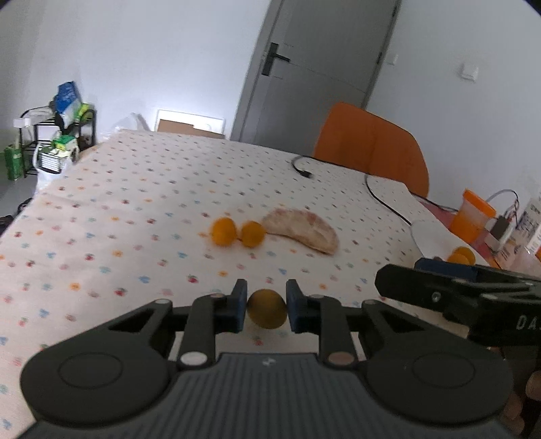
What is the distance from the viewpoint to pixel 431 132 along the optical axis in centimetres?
106.2

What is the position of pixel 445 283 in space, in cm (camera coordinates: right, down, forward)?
(10.0, 3.2, 11.4)

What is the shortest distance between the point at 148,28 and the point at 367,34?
58.93 inches

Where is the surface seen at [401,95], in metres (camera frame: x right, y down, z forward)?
(0.843, -0.832, 1.280)

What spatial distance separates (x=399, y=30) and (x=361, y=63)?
0.437 meters

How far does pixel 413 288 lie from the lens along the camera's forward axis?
12.8 cm

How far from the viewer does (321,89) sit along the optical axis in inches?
60.66

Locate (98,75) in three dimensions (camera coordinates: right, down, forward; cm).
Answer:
(-116.8, -103.3, 119.0)

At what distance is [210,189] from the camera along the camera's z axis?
12.21 inches

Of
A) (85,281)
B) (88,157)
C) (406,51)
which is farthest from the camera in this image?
(406,51)

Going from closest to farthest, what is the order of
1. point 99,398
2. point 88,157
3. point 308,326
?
point 99,398, point 308,326, point 88,157

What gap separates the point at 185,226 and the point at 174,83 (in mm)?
1564

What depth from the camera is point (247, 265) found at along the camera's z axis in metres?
0.218

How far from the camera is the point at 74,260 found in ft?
0.513

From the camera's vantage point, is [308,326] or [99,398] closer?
[99,398]

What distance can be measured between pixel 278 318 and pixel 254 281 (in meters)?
0.078

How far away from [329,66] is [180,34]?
1.021 metres

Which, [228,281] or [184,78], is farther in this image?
[184,78]

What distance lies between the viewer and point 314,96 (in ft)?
5.131

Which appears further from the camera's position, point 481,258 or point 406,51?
point 406,51

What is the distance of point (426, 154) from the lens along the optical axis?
3.624ft

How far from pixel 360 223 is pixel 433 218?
0.286m

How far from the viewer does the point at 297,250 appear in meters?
0.257
